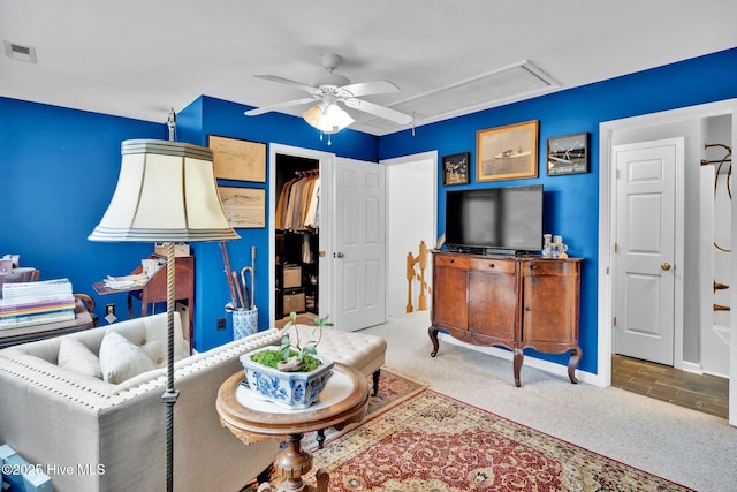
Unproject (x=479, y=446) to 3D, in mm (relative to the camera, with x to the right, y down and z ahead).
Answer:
(657, 1185, 2170)

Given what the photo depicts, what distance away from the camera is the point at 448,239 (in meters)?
3.85

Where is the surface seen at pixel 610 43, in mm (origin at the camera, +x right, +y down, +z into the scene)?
(1602, -1339, 2424)

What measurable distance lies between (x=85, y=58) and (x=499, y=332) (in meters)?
3.84

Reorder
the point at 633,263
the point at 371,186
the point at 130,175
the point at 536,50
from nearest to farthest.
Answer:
the point at 130,175 → the point at 536,50 → the point at 633,263 → the point at 371,186

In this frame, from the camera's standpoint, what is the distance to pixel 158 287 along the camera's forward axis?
3.35 m

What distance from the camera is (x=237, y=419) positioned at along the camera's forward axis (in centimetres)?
117

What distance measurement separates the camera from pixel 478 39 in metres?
2.40

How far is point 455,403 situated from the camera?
270 cm

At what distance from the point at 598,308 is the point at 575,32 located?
6.93 ft

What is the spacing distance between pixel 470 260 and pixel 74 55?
136 inches

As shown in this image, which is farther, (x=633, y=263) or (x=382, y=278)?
(x=382, y=278)

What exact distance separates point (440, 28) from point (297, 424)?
2304mm

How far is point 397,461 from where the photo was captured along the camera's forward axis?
6.63 feet

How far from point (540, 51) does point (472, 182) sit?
155 centimetres

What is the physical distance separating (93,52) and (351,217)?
277 centimetres

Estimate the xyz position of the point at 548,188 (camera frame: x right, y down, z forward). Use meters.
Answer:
(1.66, -0.53, 3.38)

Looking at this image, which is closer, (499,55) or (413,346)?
(499,55)

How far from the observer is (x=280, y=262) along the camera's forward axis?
16.7 ft

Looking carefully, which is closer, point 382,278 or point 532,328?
point 532,328

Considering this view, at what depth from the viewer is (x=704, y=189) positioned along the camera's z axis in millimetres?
3301

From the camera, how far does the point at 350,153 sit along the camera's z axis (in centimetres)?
465

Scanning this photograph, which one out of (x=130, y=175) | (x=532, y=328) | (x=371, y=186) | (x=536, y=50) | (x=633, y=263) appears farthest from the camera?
(x=371, y=186)
